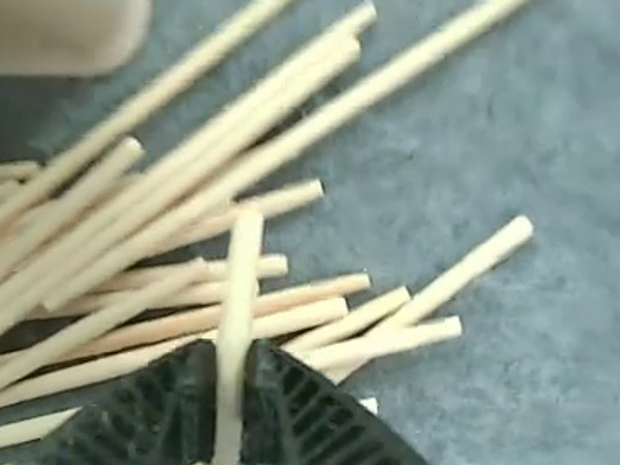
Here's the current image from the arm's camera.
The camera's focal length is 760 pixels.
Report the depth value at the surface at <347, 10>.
Somewhere near 8 inches.
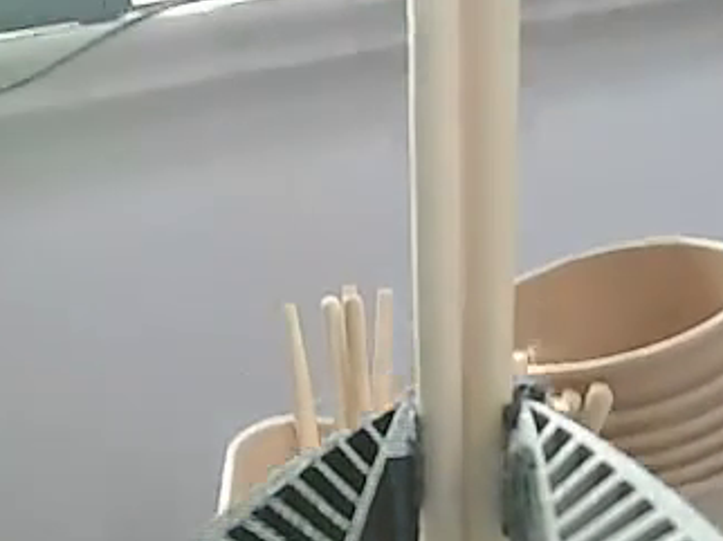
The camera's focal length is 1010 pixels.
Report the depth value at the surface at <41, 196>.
Somewhere near 18 inches.
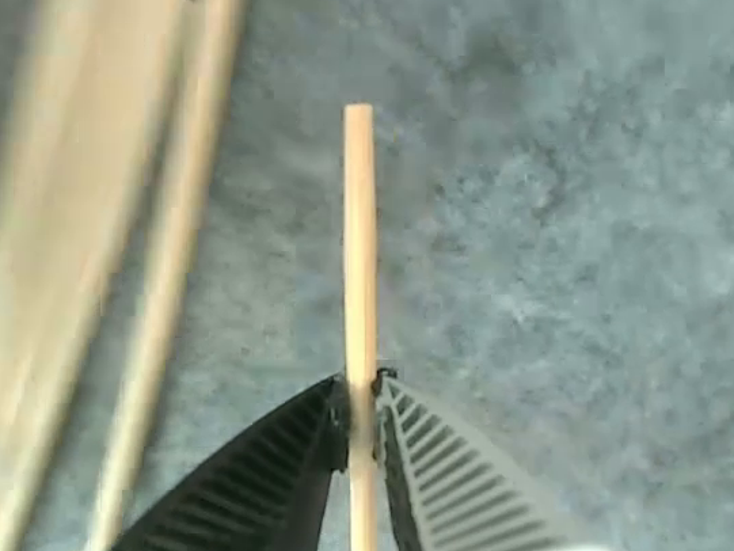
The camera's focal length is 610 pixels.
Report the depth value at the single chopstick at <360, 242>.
Somewhere near 5 inches.
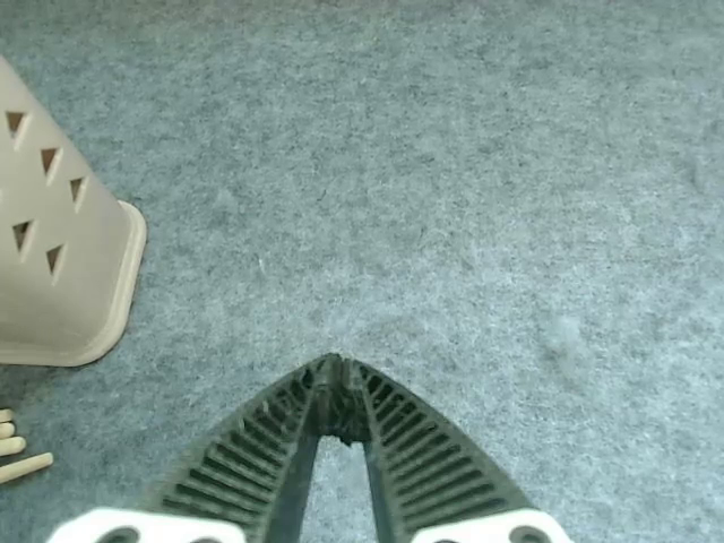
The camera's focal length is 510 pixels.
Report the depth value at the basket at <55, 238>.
Somewhere near 6 inches.
